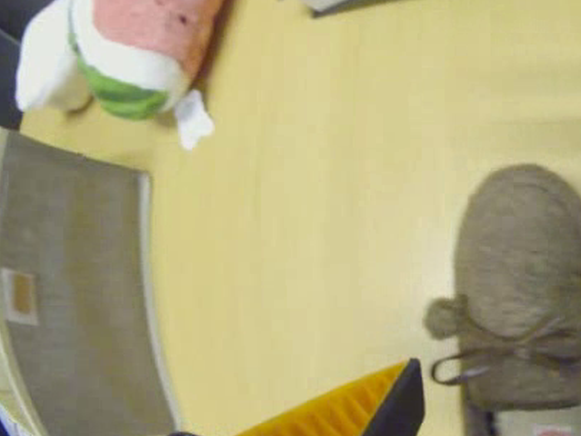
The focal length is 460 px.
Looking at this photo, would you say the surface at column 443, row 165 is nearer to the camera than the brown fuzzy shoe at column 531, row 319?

Nope

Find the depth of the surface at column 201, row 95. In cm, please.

Roughly 42.7 centimetres

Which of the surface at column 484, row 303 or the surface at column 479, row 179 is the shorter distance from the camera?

The surface at column 484, row 303

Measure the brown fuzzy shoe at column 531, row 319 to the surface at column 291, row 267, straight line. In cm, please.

Roughly 17.2 centimetres

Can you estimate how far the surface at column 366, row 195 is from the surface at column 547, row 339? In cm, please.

Roughly 15.6 centimetres

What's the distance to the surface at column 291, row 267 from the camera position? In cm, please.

Roughly 30.7 centimetres

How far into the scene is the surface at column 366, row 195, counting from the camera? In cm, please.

Roughly 28.5 centimetres

